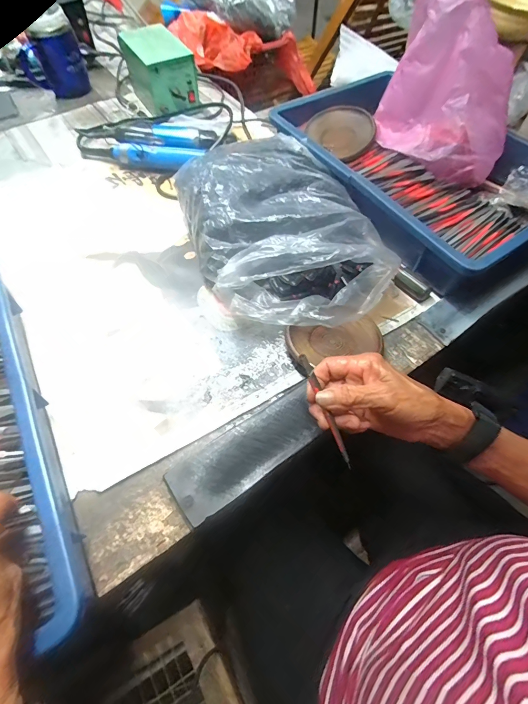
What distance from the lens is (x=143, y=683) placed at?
40.2cm

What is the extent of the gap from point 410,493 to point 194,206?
488 millimetres

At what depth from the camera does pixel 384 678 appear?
10.33 inches

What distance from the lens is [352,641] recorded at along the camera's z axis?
338 millimetres

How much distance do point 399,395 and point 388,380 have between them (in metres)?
0.018

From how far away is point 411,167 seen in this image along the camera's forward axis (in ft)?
1.702

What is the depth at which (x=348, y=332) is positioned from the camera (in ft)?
1.466

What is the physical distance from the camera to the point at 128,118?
697 mm

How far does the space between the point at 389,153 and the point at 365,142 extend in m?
0.044

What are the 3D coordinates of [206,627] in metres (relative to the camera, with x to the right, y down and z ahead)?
(-0.071, 0.341, 0.431)

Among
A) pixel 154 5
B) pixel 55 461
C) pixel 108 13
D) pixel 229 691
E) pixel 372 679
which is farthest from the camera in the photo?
pixel 108 13

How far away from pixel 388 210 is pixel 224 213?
0.217m

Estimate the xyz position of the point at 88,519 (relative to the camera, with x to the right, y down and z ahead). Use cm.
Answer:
(-16.6, 15.9, 33.0)

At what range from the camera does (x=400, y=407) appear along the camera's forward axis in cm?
29.0

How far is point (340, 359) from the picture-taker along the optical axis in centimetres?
32.6

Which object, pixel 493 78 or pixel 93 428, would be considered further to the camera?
pixel 493 78

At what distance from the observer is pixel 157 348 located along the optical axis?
1.413ft

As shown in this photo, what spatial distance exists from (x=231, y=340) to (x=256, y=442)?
139mm

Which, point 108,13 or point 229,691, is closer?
point 229,691

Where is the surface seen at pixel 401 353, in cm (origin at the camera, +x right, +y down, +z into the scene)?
(17.1, 0.1, 43.4)

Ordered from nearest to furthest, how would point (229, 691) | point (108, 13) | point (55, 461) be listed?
point (55, 461) < point (229, 691) < point (108, 13)

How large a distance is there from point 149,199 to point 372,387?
48.7 centimetres
